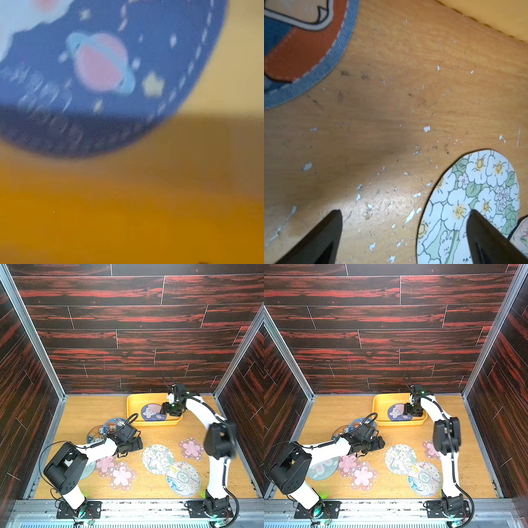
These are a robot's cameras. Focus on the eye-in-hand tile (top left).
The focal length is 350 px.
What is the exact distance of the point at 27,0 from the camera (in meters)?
0.18

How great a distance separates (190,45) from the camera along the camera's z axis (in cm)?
18.2

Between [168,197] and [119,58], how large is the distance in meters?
0.07

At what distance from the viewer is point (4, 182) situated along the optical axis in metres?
0.20

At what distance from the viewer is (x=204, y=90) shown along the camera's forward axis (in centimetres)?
18.6

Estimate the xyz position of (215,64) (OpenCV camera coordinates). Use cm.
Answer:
(4.0, -3.2, 18.3)

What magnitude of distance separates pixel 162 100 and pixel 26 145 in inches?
3.29

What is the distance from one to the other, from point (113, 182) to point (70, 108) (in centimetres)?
4.6

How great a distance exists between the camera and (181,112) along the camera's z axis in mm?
190

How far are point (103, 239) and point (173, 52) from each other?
93 millimetres

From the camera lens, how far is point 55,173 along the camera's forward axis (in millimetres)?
206

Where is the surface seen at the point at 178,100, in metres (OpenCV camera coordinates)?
(0.022, -0.016, 0.188)

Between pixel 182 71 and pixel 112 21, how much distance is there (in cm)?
4.4

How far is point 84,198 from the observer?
0.19m

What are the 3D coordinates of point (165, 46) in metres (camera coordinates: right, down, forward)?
(0.016, -0.042, 0.183)

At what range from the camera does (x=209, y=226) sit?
18.8 cm

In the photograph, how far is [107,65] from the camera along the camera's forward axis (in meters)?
0.19

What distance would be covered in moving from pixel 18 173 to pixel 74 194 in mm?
40
